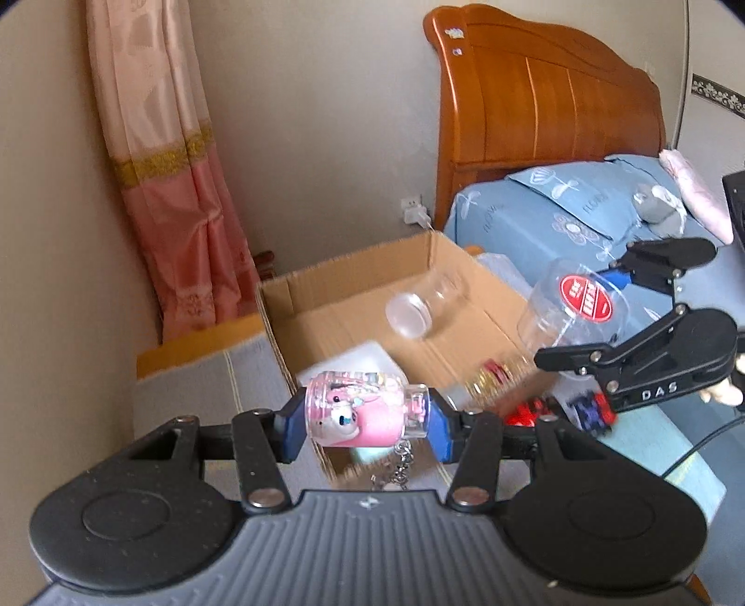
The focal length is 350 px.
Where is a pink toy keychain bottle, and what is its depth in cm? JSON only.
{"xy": [350, 409], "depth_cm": 12.8}
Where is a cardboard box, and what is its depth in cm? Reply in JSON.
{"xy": [316, 312], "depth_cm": 43.4}
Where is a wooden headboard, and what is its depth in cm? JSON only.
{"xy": [529, 93], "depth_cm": 93.4}
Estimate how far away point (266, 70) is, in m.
0.75
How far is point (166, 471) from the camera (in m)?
0.06
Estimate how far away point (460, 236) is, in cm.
107.0
